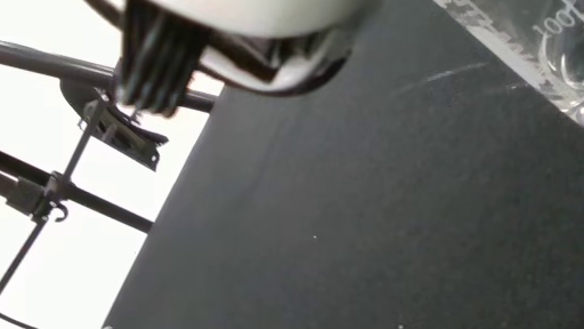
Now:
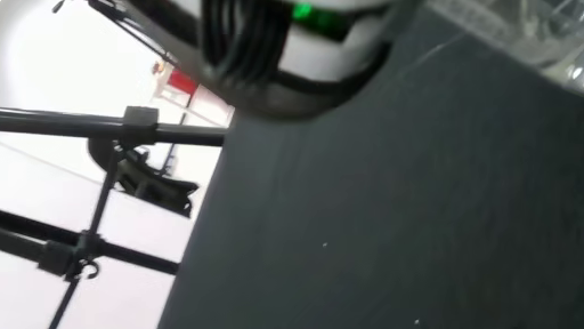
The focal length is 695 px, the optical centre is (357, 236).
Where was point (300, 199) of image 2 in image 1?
[291, 186]
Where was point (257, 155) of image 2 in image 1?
[247, 132]
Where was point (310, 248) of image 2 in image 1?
[298, 237]
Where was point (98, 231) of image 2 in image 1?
[71, 176]
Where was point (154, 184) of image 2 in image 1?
[123, 130]
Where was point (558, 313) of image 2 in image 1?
out of view
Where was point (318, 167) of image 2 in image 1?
[313, 159]
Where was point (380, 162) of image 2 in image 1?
[378, 169]
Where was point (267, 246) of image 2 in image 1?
[252, 225]
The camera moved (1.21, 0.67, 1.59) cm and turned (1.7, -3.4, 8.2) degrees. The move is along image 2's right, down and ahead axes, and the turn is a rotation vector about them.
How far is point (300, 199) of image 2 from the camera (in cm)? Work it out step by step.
Same point in image 1: (291, 186)
Lens distortion: small
With the camera's turn undone = (291, 186) rotated by (-1.7, 3.4, -8.2) degrees = (327, 214)
Shift in x = 327 − 300 = 27 px
Pixels from centre = 327 − 357 = -30 px
Depth = (focal length × move right − pixels from centre × move ahead) / shift = (695 × 1.21 − (-30) × 1.59) / 27 = (840.95 − (-47.7)) / 27 = 888.65 / 27 = 32.9 cm
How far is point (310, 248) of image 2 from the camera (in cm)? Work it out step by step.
Same point in image 1: (298, 237)
Lens distortion: small
With the camera's turn undone = (298, 237) rotated by (-1.7, 3.4, -8.2) degrees = (341, 263)
Shift in x = 341 − 310 = 31 px
Pixels from centre = 341 − 357 = -16 px
Depth = (focal length × move right − pixels from centre × move ahead) / shift = (695 × 1.21 − (-16) × 1.59) / 31 = (840.95 − (-25.44)) / 31 = 866.39 / 31 = 27.9 cm
